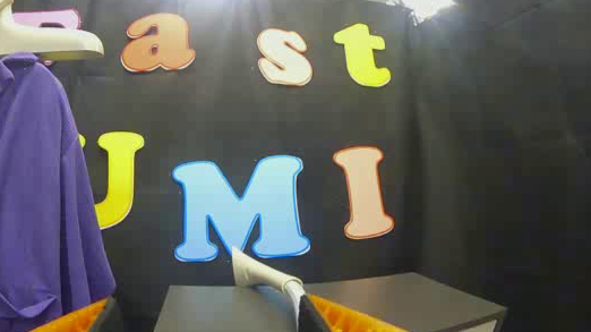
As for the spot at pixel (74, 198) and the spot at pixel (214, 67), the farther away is the spot at pixel (214, 67).
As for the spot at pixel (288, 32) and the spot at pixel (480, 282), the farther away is the spot at pixel (288, 32).
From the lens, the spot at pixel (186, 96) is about 1.024 m away.
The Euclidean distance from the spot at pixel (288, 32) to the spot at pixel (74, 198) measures 0.985 m.
